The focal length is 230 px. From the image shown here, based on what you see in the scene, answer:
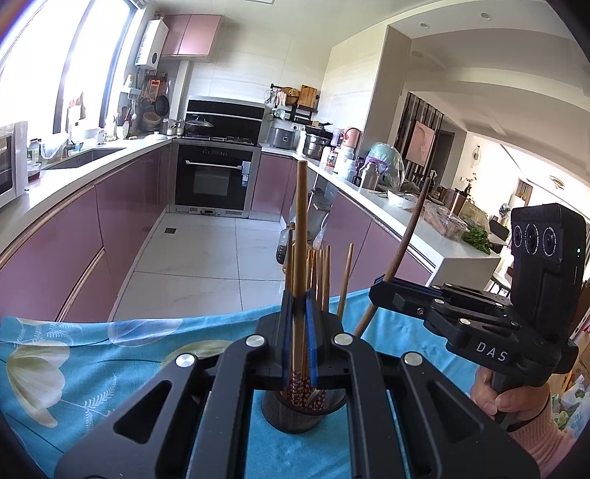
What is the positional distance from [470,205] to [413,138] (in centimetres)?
180.7

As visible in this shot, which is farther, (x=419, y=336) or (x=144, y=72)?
(x=144, y=72)

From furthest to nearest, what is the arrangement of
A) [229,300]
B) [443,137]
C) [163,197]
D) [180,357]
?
[443,137]
[163,197]
[229,300]
[180,357]

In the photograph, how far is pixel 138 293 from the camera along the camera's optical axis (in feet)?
3.745

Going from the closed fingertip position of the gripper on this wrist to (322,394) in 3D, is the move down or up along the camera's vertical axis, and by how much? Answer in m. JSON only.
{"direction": "down", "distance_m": 0.136}

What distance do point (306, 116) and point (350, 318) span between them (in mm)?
2710

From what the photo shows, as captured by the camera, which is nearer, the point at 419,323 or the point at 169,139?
the point at 419,323

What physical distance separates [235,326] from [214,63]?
2.861 metres

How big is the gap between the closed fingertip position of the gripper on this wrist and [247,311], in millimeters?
270

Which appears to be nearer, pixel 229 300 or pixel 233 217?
pixel 229 300

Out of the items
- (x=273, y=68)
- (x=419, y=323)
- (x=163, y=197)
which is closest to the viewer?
(x=419, y=323)

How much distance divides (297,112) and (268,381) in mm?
2903

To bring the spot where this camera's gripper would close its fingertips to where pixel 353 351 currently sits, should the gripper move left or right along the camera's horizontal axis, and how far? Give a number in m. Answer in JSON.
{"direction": "right", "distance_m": 0.021}

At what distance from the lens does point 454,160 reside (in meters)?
3.694

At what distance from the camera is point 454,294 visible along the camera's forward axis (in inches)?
5.62

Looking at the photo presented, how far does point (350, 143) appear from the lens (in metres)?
1.648

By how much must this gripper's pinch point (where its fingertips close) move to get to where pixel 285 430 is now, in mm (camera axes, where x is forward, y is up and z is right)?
(73, -201, -14)

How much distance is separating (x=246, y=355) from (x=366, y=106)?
1.931 m

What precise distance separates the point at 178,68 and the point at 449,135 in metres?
4.715

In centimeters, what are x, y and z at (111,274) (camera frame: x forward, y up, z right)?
(89.8, -19.1, -99.0)

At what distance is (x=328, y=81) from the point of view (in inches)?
88.28

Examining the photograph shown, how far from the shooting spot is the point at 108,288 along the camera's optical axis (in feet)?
2.786

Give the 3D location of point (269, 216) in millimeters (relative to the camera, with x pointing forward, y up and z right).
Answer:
(2526, 242, -304)

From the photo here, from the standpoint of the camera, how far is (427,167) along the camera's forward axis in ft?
11.126

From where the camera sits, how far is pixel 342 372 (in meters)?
0.067

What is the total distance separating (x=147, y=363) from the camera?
0.755 ft

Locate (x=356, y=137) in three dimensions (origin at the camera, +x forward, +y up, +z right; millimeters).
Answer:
(1617, 794, 466)
